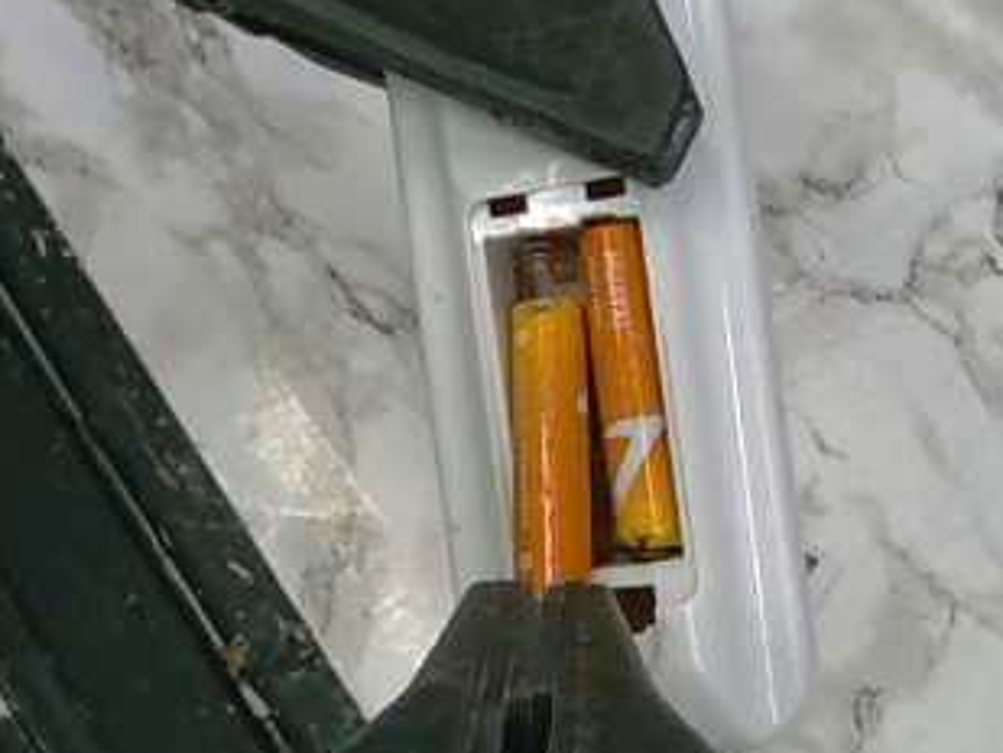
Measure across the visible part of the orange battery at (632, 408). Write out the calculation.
Actual size ≈ 4.4 cm
Edge pixels: (608, 222), (651, 553)
Apparent size = √((651 - 608)² + (553 - 222)²) = 334 px
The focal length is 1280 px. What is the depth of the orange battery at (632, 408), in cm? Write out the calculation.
Distance from the camera = focal length × actual size / apparent size = 1280 × 4.4 / 334 = 16.9 cm
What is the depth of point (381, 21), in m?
0.159
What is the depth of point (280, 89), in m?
0.409
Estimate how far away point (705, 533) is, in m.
0.165
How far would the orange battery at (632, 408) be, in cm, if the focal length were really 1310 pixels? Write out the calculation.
Distance from the camera = focal length × actual size / apparent size = 1310 × 4.4 / 334 = 17.3 cm
